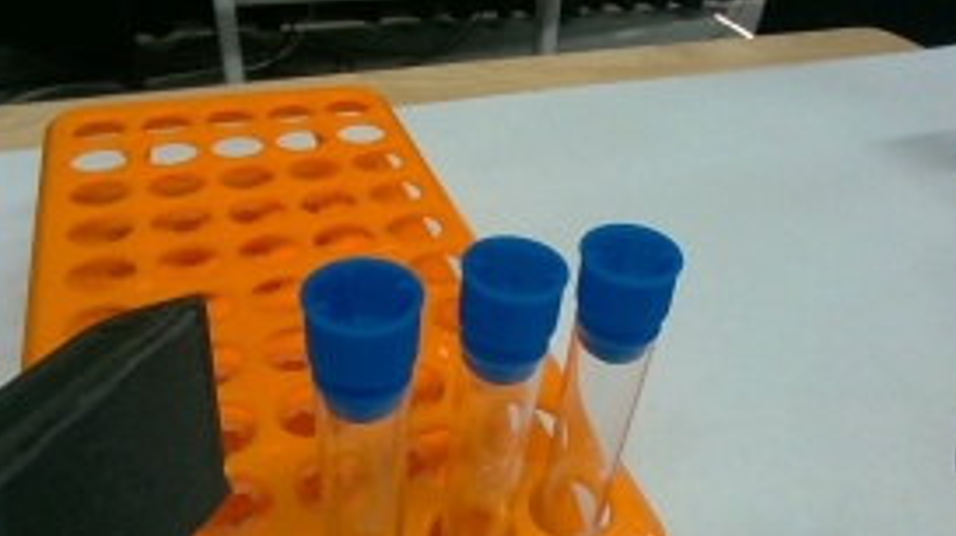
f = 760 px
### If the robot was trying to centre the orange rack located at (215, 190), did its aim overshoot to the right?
Yes.

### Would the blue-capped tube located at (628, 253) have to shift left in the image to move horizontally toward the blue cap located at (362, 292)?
Yes.

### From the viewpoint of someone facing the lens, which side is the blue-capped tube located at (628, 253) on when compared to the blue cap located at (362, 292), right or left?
Left.

